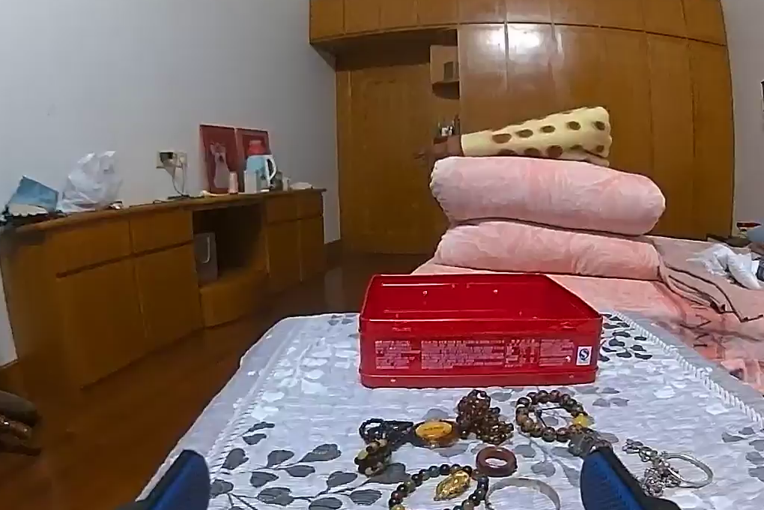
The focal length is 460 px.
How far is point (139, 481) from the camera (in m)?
1.056
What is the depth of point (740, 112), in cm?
260.6
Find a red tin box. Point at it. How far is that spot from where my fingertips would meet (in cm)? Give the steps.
Where the fingertips would meet: at (394, 440), depth: about 13.1 cm
Red tin box: at (459, 328), depth: about 43.3 cm
Ahead = object depth - fingertip depth = 43.3 - 13.1 = 30.2 cm
Right of the fingertips: about 6.1 cm
Down from the fingertips: about -2.7 cm
Total distance = sqrt(ahead^2 + right^2 + down^2) = sqrt(30.2^2 + 6.1^2 + (-2.7)^2) = 30.9 cm
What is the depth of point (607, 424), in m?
0.364
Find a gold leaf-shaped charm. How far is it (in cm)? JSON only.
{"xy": [455, 484], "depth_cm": 29.1}
